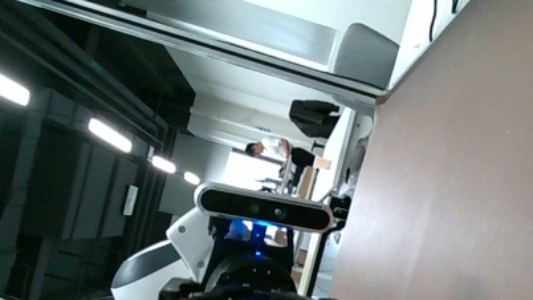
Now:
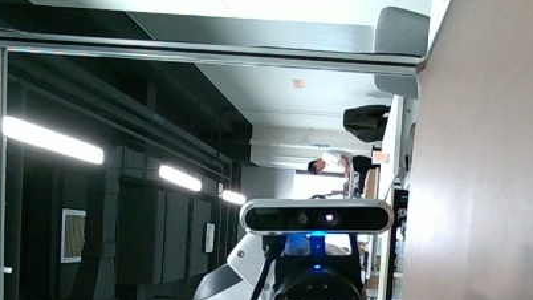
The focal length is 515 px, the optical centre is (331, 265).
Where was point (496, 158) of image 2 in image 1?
[443, 239]
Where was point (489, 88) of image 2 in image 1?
[447, 168]
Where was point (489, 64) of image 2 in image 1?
[451, 145]
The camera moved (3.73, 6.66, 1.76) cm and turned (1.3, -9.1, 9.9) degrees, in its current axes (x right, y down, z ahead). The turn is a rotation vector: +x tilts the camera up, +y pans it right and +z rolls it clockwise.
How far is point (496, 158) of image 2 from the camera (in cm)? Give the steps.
In image 1: (443, 239)
Lens distortion: small
With the camera's turn undone = (443, 239) rotated by (-1.3, 9.1, -9.9) degrees = (526, 223)
Parallax in y = 223 − 158 = 65 px
Pixels from centre = 223 − 265 = -42 px
Depth = (focal length × move down − pixels from centre × move ahead) / parallax = (515 × 6.66 − (-42) × 1.76) / 65 = (3429.9 − (-73.92)) / 65 = 3503.82 / 65 = 53.9 cm
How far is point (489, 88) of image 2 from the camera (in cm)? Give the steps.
In image 1: (447, 168)
Lens distortion: small
With the camera's turn undone = (447, 168) rotated by (-1.3, 9.1, -9.9) degrees = (517, 149)
Parallax in y = 149 − 88 = 61 px
Pixels from centre = 149 − 265 = -116 px
Depth = (focal length × move down − pixels from centre × move ahead) / parallax = (515 × 6.66 − (-116) × 1.76) / 61 = (3429.9 − (-204.16)) / 61 = 3634.06 / 61 = 59.6 cm
